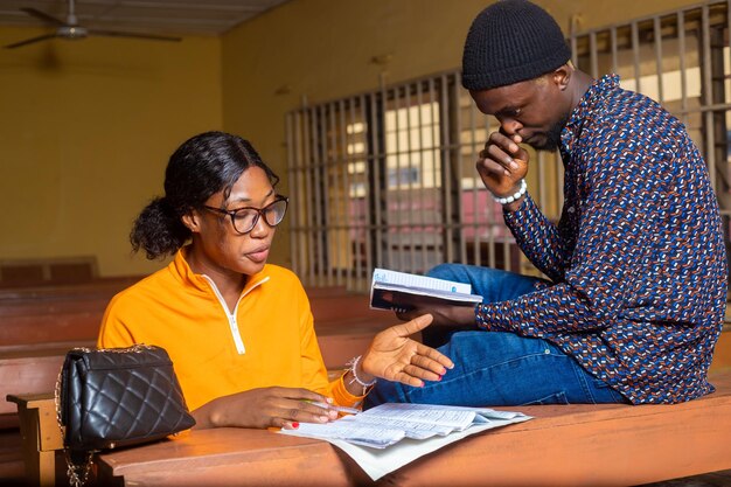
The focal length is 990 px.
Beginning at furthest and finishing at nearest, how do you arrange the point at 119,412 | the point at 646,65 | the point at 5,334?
the point at 646,65, the point at 5,334, the point at 119,412

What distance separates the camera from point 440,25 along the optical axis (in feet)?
22.1

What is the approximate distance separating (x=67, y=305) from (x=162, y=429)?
274 centimetres

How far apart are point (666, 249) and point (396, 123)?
17.0 feet

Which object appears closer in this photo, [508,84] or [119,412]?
[119,412]

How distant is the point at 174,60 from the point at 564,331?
878 centimetres

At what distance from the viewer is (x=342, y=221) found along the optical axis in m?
8.01

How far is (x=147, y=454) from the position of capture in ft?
5.82

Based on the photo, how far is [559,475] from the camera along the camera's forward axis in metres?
2.08

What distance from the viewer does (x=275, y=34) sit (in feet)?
29.7

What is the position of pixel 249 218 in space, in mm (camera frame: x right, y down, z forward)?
(-272, -57, 2320)

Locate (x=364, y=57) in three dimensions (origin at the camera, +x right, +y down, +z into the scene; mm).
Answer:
(-5, -1443, 7715)

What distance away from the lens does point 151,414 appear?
5.94 feet

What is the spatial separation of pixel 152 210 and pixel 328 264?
18.2ft

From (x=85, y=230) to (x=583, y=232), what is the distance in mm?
8523

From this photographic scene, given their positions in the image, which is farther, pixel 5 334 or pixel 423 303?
pixel 5 334

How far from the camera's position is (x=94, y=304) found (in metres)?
4.51

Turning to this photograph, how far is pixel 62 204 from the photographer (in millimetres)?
9812

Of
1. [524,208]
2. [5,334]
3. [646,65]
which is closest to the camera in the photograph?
[524,208]

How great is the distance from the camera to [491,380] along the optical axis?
2168mm

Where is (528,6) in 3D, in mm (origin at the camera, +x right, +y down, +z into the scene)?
(361, -525, 2197)

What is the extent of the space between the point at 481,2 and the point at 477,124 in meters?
0.78
